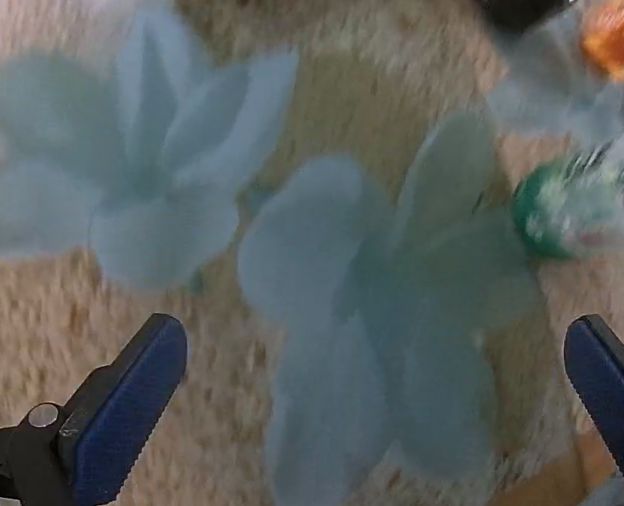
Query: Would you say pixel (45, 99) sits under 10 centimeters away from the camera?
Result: no
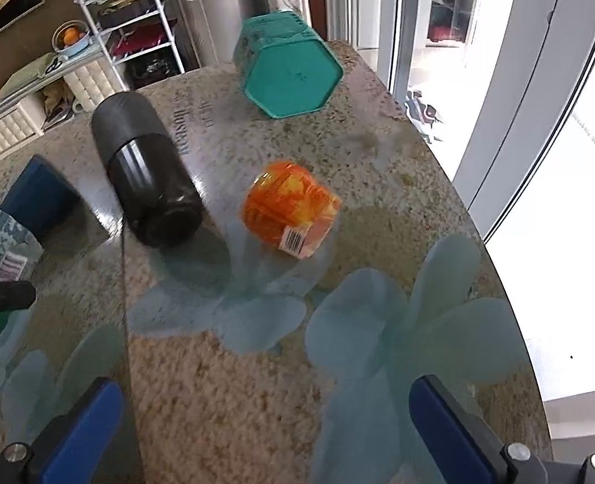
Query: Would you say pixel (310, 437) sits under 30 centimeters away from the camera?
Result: yes
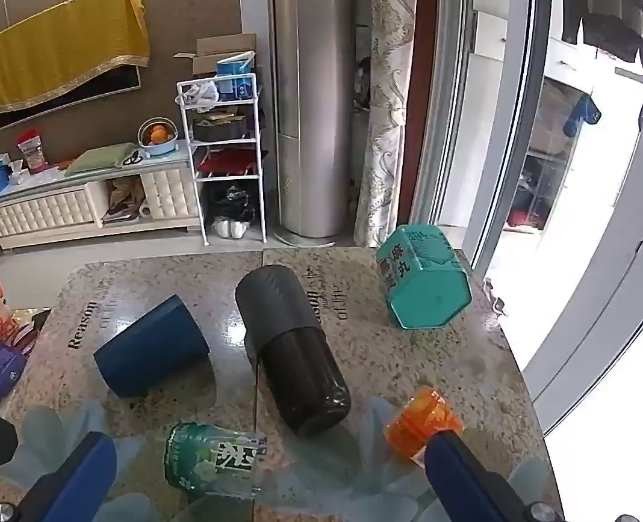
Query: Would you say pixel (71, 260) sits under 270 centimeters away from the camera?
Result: yes
